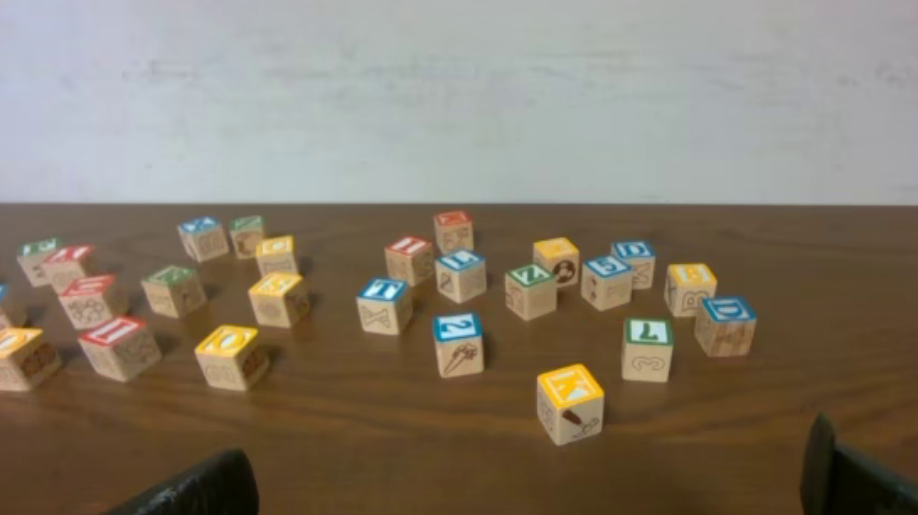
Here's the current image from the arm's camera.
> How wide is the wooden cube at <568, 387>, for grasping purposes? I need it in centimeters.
4.1
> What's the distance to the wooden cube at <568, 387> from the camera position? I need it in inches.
12.2
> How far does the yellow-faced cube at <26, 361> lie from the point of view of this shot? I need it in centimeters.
35.4
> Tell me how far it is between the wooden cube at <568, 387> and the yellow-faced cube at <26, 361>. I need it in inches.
13.9
